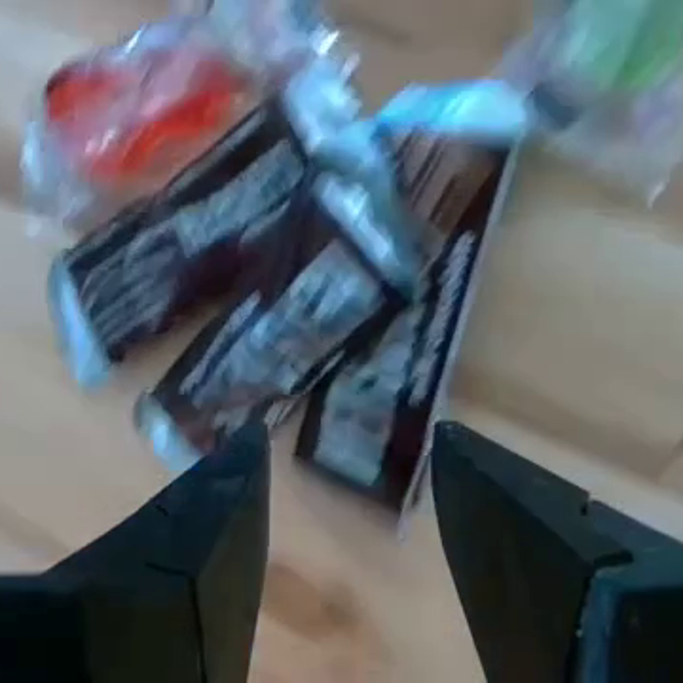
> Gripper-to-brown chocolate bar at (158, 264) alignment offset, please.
4.2 cm to the left, 2.4 cm up.
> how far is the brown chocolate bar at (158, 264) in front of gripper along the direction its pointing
About 3.5 cm.
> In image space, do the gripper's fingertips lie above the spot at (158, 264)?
No.
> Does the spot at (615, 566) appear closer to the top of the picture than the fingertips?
No.
